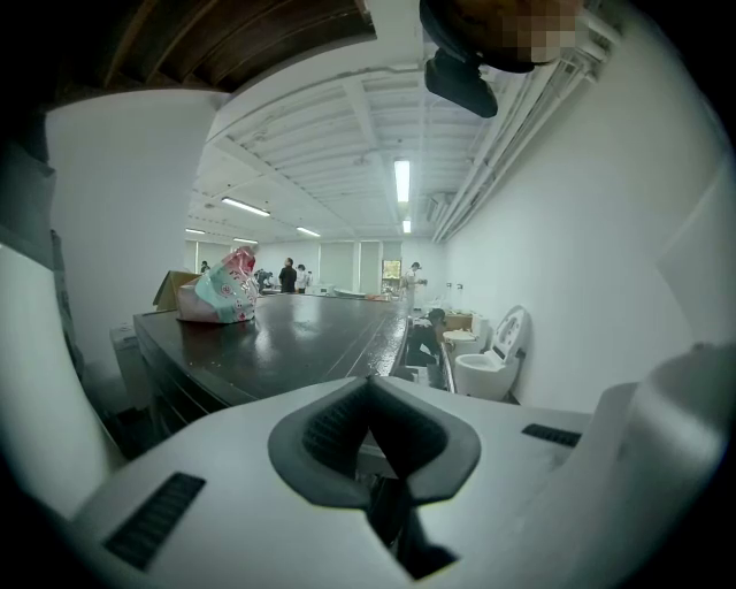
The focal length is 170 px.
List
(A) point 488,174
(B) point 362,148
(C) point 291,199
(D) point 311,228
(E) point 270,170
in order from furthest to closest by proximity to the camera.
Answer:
(D) point 311,228
(C) point 291,199
(E) point 270,170
(B) point 362,148
(A) point 488,174

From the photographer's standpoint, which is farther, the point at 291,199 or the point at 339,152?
the point at 291,199

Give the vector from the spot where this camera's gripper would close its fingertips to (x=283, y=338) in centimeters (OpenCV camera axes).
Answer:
(-13.4, 2.0, 13.9)

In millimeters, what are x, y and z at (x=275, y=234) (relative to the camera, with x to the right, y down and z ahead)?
(-2523, -1603, 4432)

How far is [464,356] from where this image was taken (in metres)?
1.780

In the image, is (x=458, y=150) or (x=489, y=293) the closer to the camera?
(x=458, y=150)

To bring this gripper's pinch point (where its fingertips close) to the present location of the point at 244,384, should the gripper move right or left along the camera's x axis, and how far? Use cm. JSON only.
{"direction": "left", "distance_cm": 11.6}

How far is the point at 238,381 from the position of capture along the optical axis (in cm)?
12.8

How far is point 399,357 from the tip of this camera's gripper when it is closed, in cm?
11.1

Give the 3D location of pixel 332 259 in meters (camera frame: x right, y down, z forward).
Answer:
(-0.929, -0.909, 4.860)

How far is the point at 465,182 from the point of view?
1982 mm

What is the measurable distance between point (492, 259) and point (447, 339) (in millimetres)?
1416

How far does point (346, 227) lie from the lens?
4522 mm

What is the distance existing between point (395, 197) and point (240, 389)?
12.251 feet

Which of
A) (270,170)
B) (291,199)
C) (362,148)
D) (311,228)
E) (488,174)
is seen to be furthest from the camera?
(311,228)

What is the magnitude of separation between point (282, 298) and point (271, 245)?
16.183 feet

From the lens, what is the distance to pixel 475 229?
116.41 inches

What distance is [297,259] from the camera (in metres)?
4.741

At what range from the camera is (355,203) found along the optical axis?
381.0cm

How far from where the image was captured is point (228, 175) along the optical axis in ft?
7.125

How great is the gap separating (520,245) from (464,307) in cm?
222.7

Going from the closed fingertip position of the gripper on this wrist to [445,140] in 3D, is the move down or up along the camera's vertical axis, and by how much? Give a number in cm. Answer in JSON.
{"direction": "up", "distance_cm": 191.9}

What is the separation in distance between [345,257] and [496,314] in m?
3.861

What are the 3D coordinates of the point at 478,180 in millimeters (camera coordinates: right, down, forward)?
(1529, -1501, 1862)

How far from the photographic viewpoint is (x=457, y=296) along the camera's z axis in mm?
4152

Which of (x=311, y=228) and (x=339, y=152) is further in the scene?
(x=311, y=228)

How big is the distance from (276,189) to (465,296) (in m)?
4.525
